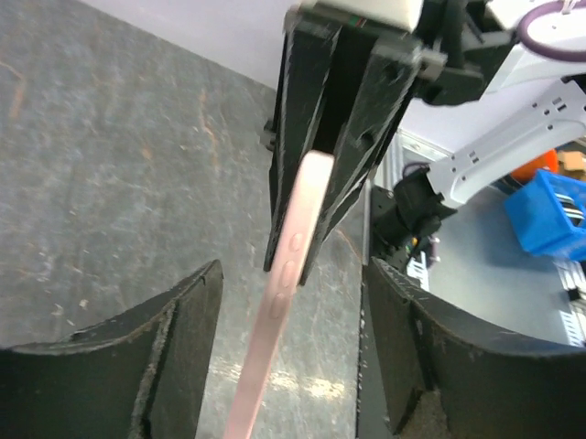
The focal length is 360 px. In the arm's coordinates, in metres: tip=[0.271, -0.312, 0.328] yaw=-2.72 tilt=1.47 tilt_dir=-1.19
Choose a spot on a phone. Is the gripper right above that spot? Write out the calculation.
Phone: at (314, 173)
Spot straight below the gripper: (294, 265)
Error right in the image ≈ -0.002 m
Error up in the image ≈ 0.026 m
Image right, in the arm's axes = (cos(yaw), sin(yaw)) = (cos(-2.72), sin(-2.72)) = (-0.912, -0.409)
Image up, in the arm's axes = (-sin(yaw), cos(yaw)) = (0.409, -0.912)
Move = error right * image right + error up * image up = -0.002 * (-0.912, -0.409) + 0.026 * (0.409, -0.912) = (0.012, -0.023) m
Target = tip + move = (0.271, -0.312) + (0.012, -0.023) = (0.283, -0.335) m
Distance to move = sqrt(0.012^2 + (-0.023)^2) = 0.026 m
Lined up (within 0.02 m)? 0.026 >= 0.02, so no
